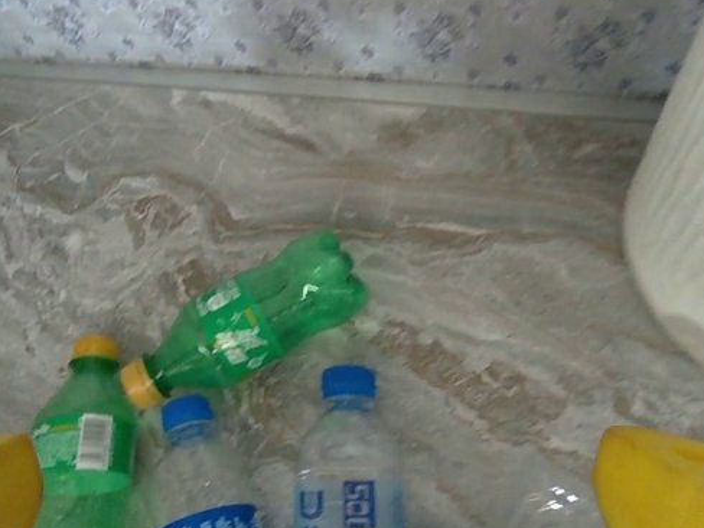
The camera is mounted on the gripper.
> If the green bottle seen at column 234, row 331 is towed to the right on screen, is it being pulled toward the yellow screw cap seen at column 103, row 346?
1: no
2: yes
1
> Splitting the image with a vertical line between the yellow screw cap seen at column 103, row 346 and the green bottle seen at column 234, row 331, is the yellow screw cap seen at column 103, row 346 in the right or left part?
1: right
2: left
2
